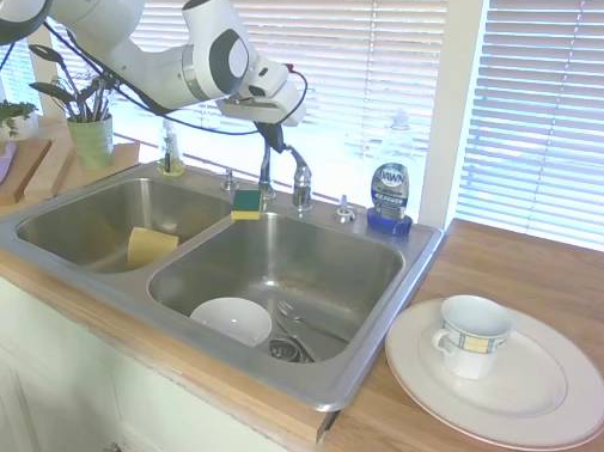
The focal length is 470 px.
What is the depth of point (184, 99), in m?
0.737
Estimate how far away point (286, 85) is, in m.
0.806
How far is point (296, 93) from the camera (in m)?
0.812
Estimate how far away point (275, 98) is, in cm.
79.5
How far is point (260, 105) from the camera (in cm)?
85.7
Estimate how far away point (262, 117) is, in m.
0.879
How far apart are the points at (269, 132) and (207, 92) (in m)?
0.232
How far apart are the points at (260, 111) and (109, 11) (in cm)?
40.1
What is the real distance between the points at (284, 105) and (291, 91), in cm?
2.9
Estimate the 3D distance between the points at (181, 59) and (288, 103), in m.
0.201
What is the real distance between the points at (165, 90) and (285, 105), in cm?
20.4
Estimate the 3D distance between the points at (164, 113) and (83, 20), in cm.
27.6
